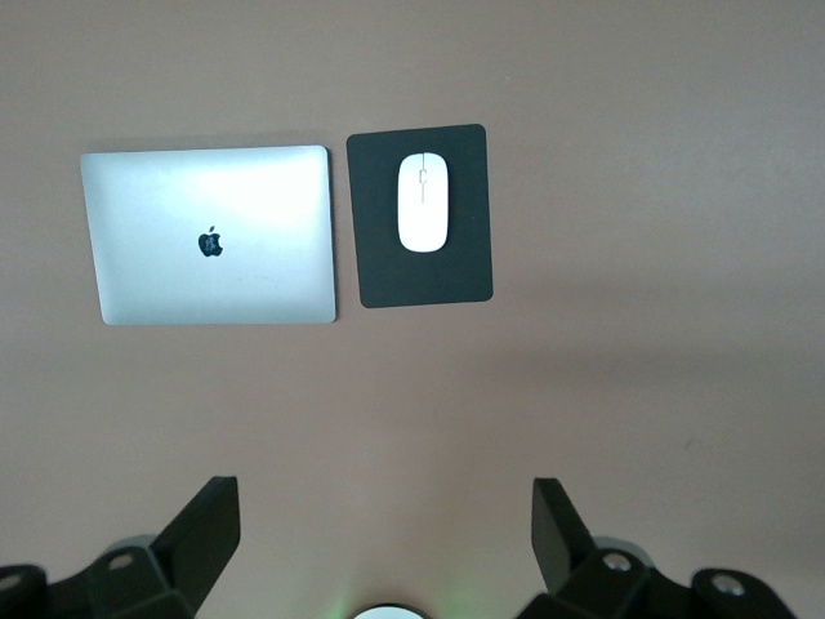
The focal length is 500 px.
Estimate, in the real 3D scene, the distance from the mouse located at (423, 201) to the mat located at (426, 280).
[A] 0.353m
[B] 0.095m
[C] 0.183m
B
